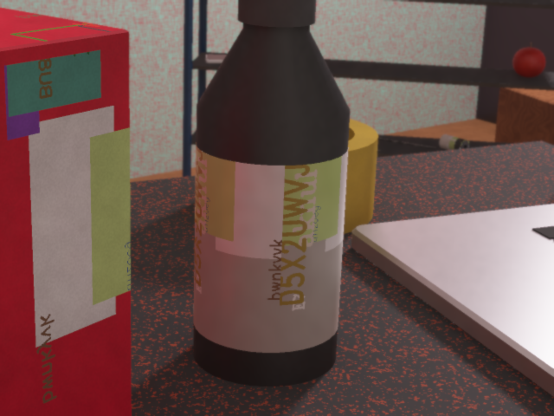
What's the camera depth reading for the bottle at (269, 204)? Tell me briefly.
Somewhere near 420 mm.
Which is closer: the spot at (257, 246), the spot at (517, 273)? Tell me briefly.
The spot at (257, 246).
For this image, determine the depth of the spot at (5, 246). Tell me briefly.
326 mm.
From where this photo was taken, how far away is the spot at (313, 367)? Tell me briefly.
Estimated at 450 mm.
